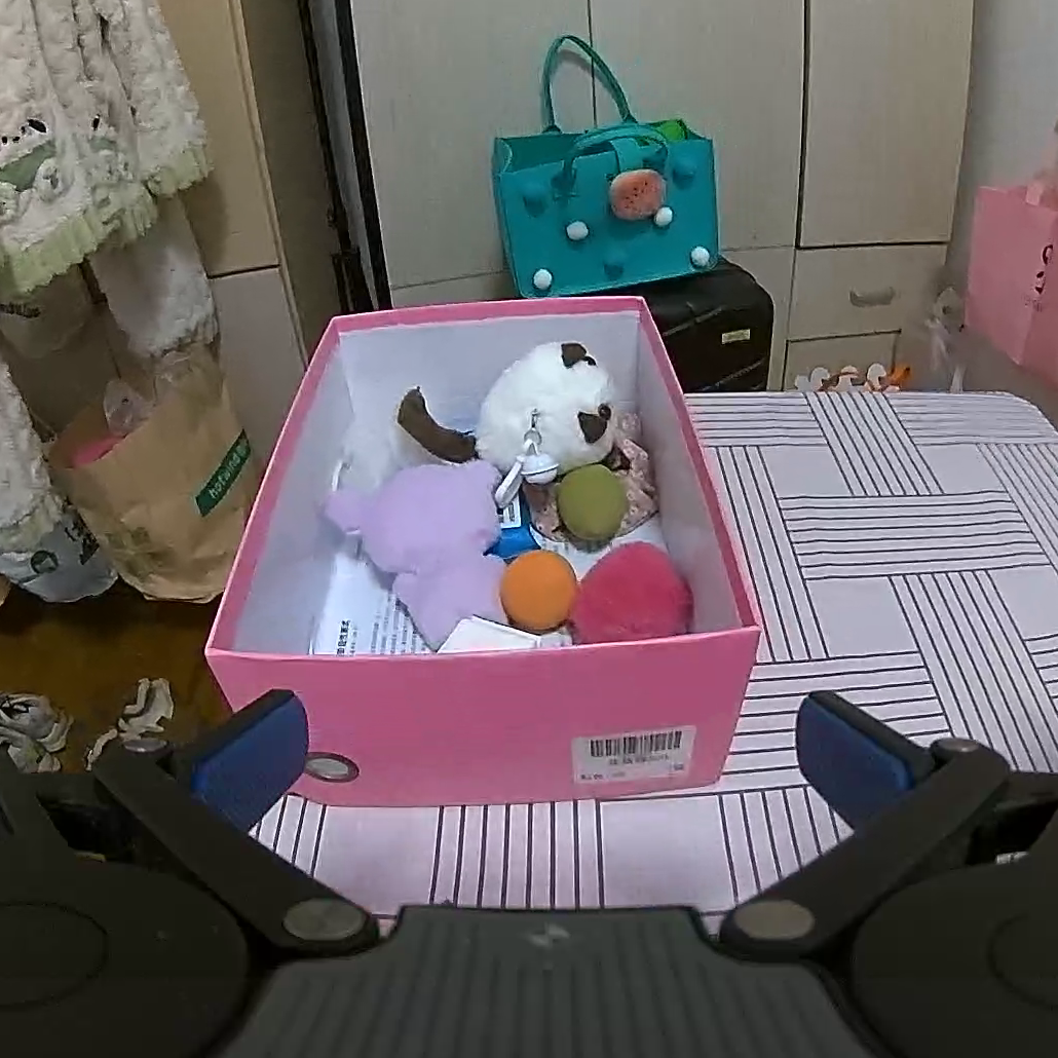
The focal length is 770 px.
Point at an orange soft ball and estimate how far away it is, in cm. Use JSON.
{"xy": [538, 582], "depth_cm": 39.6}
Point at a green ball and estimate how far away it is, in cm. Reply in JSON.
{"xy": [590, 494], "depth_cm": 44.3}
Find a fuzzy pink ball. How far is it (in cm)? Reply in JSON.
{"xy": [636, 596], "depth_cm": 38.3}
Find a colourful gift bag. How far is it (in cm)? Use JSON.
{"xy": [1047, 243], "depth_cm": 91.8}
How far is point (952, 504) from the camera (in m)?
0.476
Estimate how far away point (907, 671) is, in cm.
37.4
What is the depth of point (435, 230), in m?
1.104
